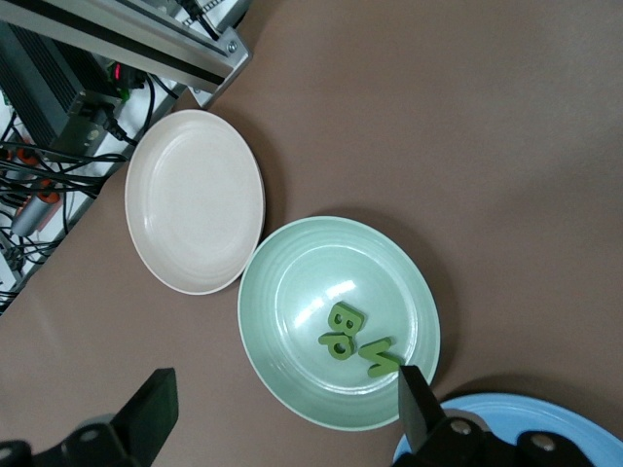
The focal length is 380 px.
- depth from camera for the beige plate at column 193, row 199
a: 743 mm b: 429 mm
- b
- depth from camera for the green plate at column 293, row 282
a: 377 mm b: 719 mm
- a
- depth from camera for the surface at column 87, row 195
a: 523 mm b: 1100 mm
- a
- depth from camera for the surface at column 224, row 410
a: 2283 mm b: 445 mm c: 768 mm d: 1324 mm
- b
- depth from camera for the surface at column 121, row 394
a: 267 mm b: 529 mm c: 135 mm
- b
